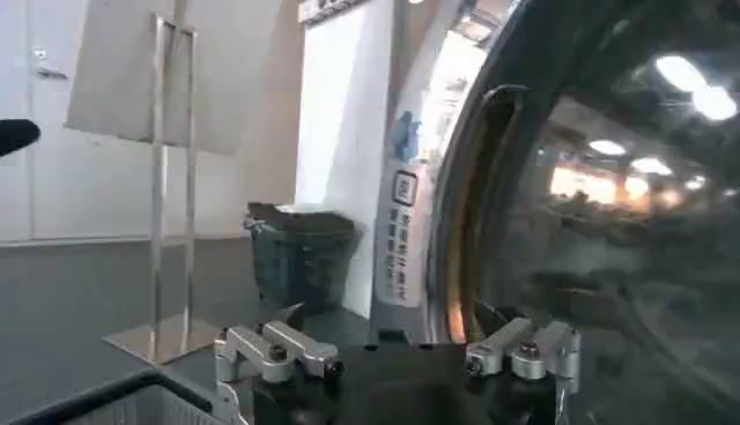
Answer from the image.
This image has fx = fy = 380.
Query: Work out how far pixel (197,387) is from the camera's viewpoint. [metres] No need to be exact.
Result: 0.63m
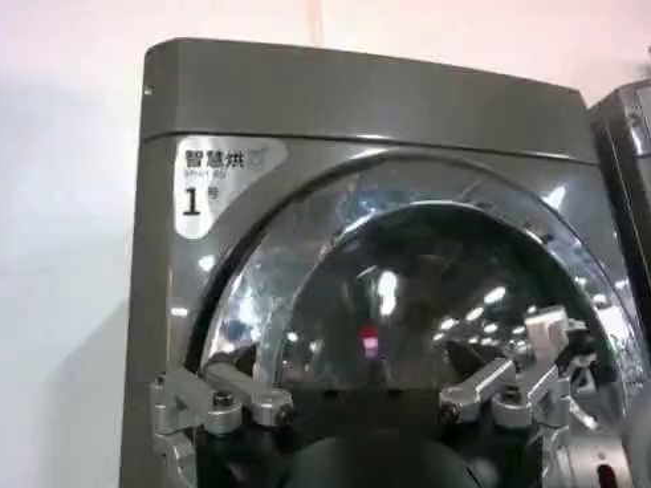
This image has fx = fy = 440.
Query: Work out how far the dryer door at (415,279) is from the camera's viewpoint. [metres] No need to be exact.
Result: 0.57m
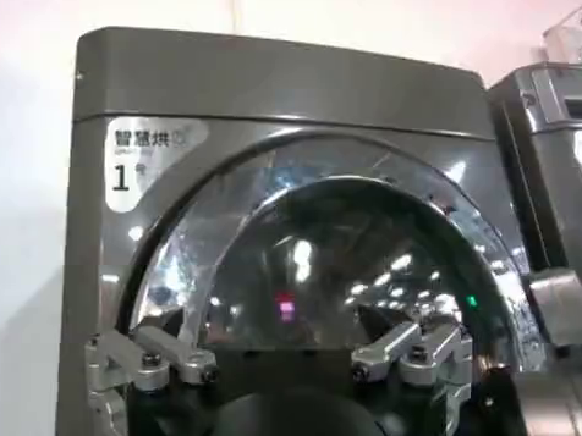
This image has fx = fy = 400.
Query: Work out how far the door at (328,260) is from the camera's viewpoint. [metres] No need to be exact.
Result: 0.58m
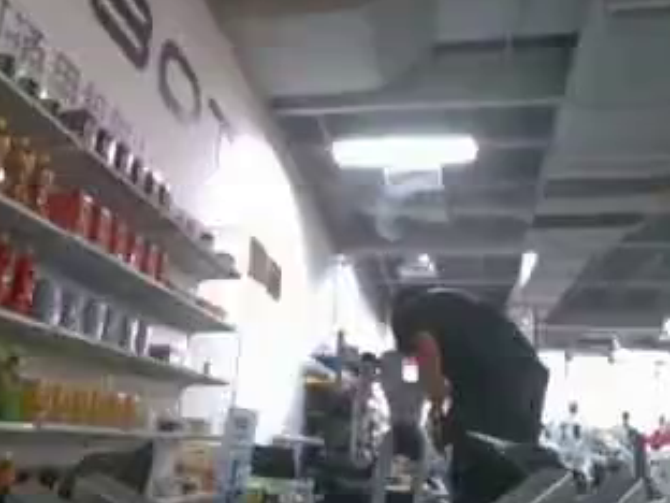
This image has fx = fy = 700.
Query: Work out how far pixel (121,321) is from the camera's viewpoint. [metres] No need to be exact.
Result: 2.35m
